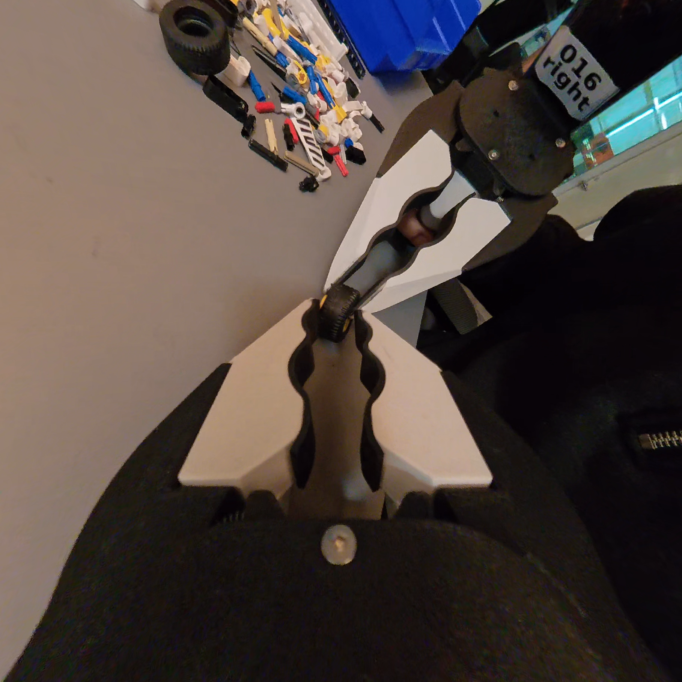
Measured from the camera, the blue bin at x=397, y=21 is 11 in away.
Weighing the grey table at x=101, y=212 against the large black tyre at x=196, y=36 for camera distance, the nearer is the grey table.
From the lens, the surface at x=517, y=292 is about 13 in away.
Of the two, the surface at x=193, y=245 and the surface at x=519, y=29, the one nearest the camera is the surface at x=193, y=245.
